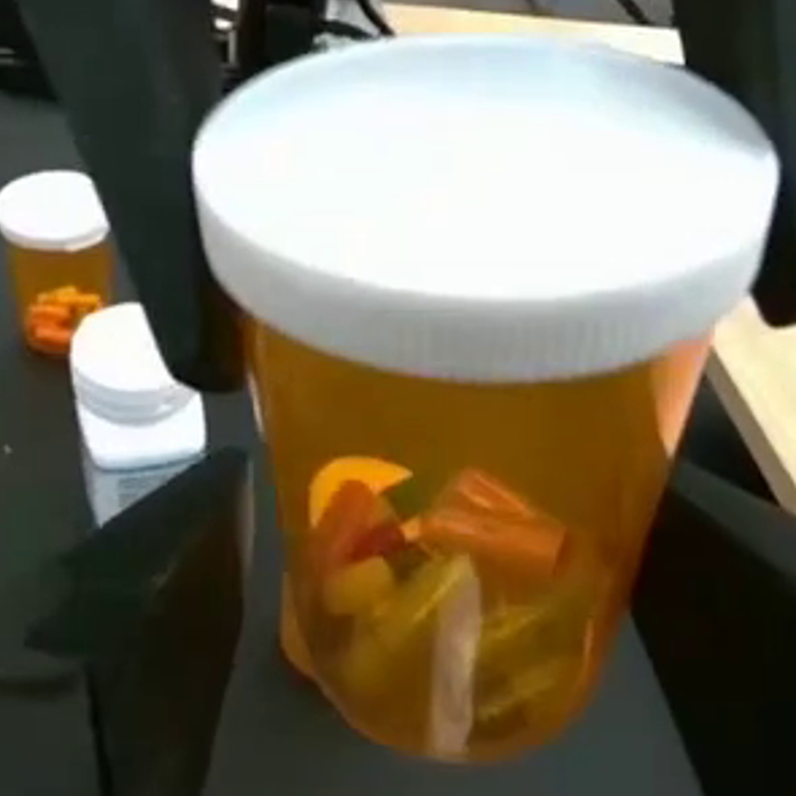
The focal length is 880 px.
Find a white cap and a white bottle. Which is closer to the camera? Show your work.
White cap: pixel (487, 198), depth: about 6.2 cm
White bottle: pixel (138, 408), depth: about 26.2 cm
Compare the depths: 6.2 < 26.2
Answer: white cap
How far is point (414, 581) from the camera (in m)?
0.075
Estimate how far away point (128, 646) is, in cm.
6.2
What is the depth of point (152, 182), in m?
0.071
